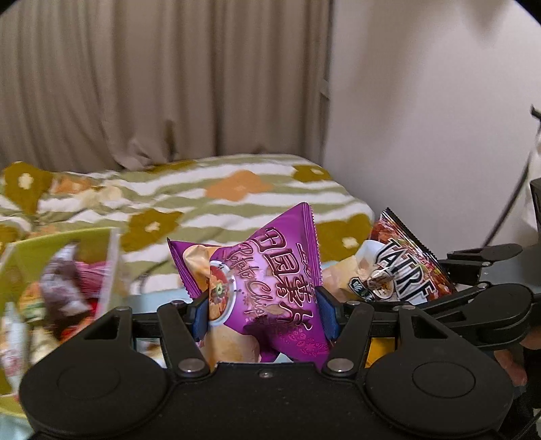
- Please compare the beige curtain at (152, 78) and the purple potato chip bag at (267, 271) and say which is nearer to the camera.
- the purple potato chip bag
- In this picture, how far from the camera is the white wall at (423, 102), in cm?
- 69.4 cm
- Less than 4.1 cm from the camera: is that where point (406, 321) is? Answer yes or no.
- no
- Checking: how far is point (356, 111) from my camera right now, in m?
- 1.094 m
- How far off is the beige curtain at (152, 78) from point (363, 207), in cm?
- 116.9 cm
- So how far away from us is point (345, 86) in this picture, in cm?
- 111.3 cm
